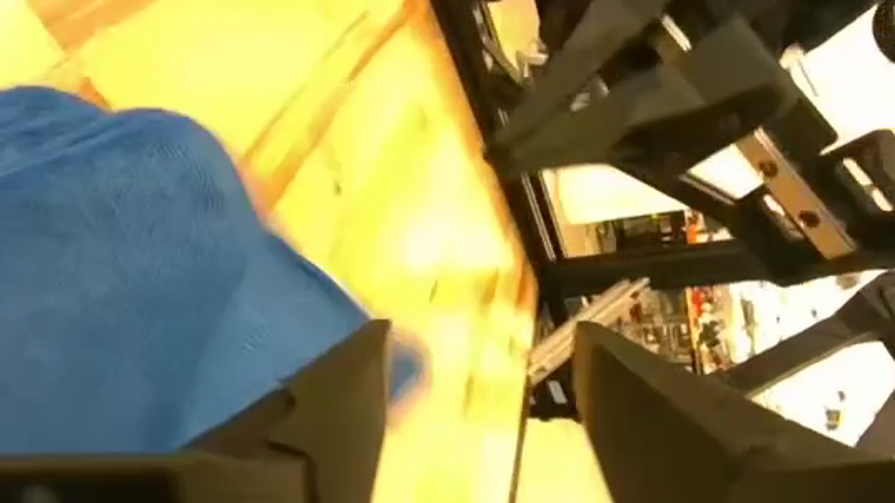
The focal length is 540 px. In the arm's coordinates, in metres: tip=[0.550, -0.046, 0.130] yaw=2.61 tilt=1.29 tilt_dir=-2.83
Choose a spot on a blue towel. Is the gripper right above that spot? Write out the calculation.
Blue towel: pixel (112, 309)
Going straight down, the gripper lands at: (125, 386)
Error right in the picture ~ -0.011 m
Error up in the picture ~ 0.018 m
Picture right, in the arm's axes = (cos(yaw), sin(yaw)) = (cos(2.61), sin(2.61)) = (-0.862, 0.507)
Picture up, in the arm's axes = (-sin(yaw), cos(yaw)) = (-0.507, -0.862)
Move = error right * picture right + error up * picture up = -0.011 * (-0.862, 0.507) + 0.018 * (-0.507, -0.862) = (0.000, -0.021) m
Target = tip + move = (0.550, -0.046) + (0.000, -0.021) = (0.550, -0.067) m
Length of the move = sqrt(0.000**2 + (-0.021)**2) = 0.021 m
Lined up (within 0.02 m)? 0.021 >= 0.02, so no
